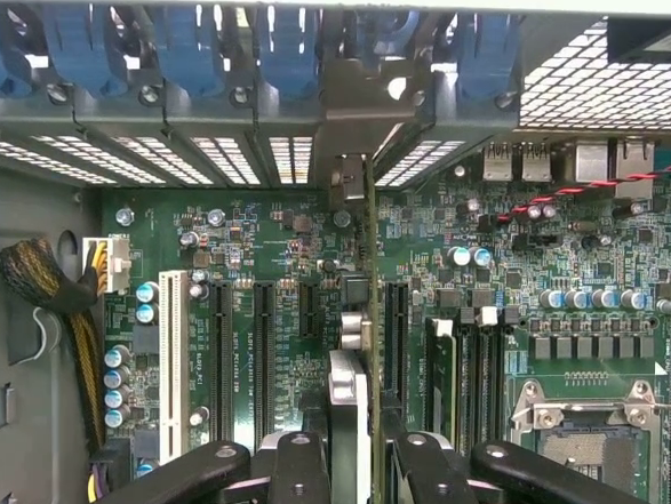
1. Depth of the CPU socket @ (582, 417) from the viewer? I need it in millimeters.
It's 219 millimeters away.
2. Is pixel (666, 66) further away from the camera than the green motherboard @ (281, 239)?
No
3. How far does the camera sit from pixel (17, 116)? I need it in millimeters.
The depth is 99 millimeters.
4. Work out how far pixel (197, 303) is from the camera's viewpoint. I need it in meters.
Depth: 0.207 meters.
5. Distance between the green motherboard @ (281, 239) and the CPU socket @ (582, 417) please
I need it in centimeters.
The distance is about 16.9 centimeters.
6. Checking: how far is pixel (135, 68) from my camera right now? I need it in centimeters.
Its depth is about 9.8 centimeters.
